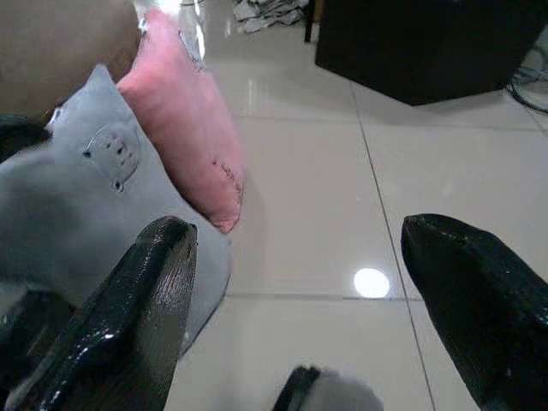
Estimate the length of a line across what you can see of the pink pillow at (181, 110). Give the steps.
Real span ≈ 35.7 cm
Edge pixels: (141, 42), (240, 211)
Span in pixels = √((240 − 141)² + (211 − 42)²) = 196 px
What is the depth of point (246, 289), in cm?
65.2
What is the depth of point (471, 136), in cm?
95.3
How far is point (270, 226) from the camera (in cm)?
74.3
